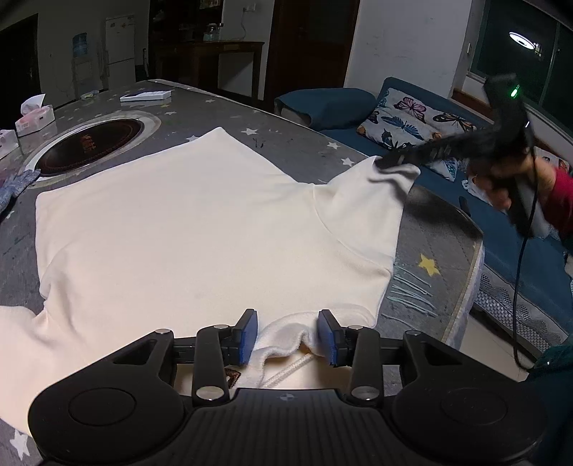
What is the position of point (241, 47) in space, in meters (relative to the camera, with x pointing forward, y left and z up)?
(1.835, 0.420, 1.827)

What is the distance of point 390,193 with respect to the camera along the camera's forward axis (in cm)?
26.2

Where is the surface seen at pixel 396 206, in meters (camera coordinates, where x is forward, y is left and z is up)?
(0.258, -0.112, 0.048)

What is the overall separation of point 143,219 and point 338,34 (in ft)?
7.318

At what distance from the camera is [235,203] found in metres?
0.246

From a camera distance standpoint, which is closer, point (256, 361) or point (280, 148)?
point (256, 361)

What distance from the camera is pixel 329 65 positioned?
5.850 ft

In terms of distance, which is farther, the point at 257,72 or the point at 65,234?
the point at 257,72

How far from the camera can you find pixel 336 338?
104 mm

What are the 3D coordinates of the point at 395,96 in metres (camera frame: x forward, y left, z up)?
(1.327, -0.656, 0.953)

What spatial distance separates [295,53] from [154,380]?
2.720 m

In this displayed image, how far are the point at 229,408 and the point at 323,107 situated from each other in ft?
4.335

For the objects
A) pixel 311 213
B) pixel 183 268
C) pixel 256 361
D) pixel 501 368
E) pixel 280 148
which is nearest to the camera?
pixel 256 361

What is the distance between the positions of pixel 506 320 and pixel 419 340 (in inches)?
48.11

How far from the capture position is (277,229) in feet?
0.741

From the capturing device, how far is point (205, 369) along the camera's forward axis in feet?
0.236

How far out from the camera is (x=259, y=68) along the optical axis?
6.973ft

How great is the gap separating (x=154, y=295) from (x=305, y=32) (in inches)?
101.33

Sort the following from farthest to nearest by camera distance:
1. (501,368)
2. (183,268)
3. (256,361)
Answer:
(501,368) > (183,268) > (256,361)

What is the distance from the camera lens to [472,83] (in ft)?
4.588

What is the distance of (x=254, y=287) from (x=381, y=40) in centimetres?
196.7

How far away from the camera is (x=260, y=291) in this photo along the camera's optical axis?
7.20 inches

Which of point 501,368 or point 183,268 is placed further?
point 501,368
